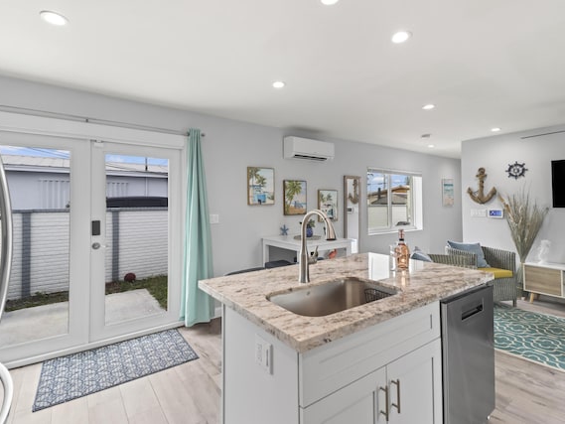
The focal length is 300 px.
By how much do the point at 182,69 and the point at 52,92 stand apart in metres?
1.28

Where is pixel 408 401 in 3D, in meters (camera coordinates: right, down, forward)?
(0.56, 0.84, 1.33)

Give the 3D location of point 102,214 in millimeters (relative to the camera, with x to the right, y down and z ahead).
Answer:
(-1769, 28, 2894)

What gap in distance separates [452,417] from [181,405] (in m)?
1.66

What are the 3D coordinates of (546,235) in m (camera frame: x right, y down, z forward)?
(3.73, 0.34, 4.23)

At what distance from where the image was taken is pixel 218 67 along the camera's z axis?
235 cm

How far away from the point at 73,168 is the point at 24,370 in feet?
5.77

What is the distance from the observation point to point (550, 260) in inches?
164

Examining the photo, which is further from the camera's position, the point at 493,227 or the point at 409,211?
the point at 409,211

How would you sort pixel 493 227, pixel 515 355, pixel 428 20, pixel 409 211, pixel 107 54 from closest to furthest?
pixel 428 20 → pixel 107 54 → pixel 515 355 → pixel 493 227 → pixel 409 211

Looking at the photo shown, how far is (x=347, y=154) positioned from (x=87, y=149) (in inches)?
145

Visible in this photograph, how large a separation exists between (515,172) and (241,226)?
4202 millimetres

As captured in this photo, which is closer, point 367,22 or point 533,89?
point 367,22

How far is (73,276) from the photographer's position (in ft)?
9.01

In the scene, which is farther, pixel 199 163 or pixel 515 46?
pixel 199 163

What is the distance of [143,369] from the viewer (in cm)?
244

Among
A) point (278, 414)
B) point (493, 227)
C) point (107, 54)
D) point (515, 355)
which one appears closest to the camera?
point (278, 414)

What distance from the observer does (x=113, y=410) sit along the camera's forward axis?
1.97m

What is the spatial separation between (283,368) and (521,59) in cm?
278

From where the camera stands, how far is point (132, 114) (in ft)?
9.93

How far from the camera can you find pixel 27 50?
81.1 inches

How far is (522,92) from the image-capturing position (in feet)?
9.68

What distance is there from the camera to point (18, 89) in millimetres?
2489
